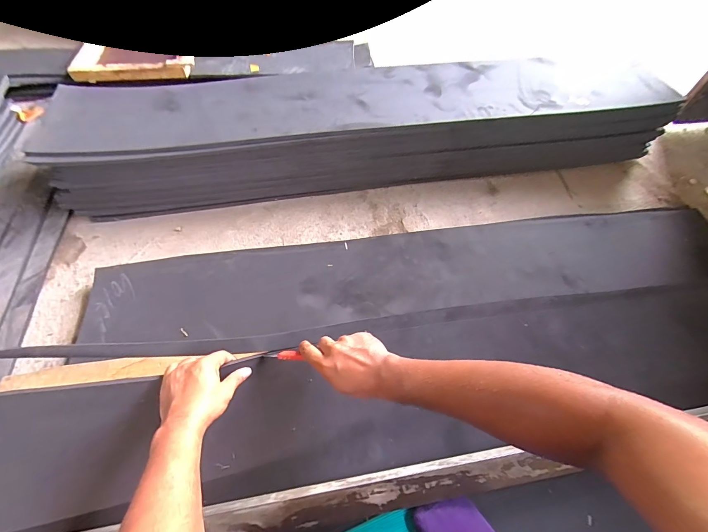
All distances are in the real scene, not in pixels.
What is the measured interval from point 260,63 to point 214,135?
1.865 feet

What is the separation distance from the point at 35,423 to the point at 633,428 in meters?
0.78

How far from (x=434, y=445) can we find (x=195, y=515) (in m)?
0.40

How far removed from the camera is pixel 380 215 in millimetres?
937

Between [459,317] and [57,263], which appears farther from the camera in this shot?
[57,263]

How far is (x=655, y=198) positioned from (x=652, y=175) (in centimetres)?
10.9

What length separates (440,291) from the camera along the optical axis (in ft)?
2.54

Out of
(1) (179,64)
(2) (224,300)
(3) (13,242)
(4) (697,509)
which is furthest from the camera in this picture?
(1) (179,64)

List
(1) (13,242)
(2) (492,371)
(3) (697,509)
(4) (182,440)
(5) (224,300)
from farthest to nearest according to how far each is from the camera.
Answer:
1. (1) (13,242)
2. (5) (224,300)
3. (4) (182,440)
4. (2) (492,371)
5. (3) (697,509)

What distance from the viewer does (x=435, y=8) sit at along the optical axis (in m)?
1.83

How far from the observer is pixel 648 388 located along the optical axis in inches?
48.39

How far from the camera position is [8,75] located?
1.04 meters

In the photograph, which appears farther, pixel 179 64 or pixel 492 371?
pixel 179 64

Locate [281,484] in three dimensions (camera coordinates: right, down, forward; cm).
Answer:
(-13.0, 38.7, 57.4)

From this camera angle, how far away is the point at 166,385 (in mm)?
468

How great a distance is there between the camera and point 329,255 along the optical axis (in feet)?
2.73

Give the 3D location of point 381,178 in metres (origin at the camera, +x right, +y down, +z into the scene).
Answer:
(0.082, -0.258, 0.951)

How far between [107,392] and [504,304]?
718 millimetres

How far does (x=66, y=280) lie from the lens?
831mm

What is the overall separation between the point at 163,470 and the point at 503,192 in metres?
1.00

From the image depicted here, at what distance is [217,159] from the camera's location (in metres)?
0.84

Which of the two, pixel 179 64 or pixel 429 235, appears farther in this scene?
pixel 179 64

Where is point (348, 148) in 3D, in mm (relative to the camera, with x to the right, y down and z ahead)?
(-14, -311, 855)
